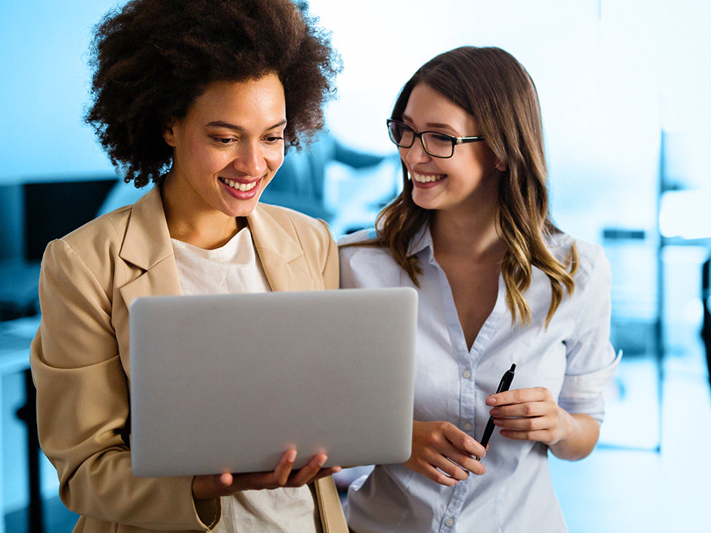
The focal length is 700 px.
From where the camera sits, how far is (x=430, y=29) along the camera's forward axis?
3532 millimetres

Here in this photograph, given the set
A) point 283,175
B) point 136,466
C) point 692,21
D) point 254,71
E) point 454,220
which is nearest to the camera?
point 136,466

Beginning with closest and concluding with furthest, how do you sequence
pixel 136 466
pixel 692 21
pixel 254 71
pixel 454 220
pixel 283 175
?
1. pixel 136 466
2. pixel 254 71
3. pixel 454 220
4. pixel 692 21
5. pixel 283 175

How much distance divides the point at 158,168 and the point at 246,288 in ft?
1.16

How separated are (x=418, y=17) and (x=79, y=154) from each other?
188cm

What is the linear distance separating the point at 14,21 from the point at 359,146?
1774 millimetres

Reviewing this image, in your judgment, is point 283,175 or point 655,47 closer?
point 655,47

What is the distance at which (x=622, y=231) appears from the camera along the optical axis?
329 centimetres

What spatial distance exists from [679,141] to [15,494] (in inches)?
130

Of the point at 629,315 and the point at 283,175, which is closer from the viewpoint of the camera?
the point at 629,315

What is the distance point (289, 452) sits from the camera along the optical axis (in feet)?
3.45

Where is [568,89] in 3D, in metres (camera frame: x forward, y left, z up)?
(3.27, -1.00, 0.83)

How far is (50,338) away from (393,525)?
79 cm

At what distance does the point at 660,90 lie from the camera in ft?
10.2

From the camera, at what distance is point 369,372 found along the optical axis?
1.04m

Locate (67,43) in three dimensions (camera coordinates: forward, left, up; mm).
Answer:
(3609, 1446, 1121)

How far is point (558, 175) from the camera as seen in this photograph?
322 centimetres

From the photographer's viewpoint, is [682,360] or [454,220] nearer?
[454,220]

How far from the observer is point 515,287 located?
151 cm

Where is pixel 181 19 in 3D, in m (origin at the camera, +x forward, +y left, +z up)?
(1.32, 0.32, 0.46)

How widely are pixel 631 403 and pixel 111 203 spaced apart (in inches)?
109

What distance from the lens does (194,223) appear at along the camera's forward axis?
4.63 feet

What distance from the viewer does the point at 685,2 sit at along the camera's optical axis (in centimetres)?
301
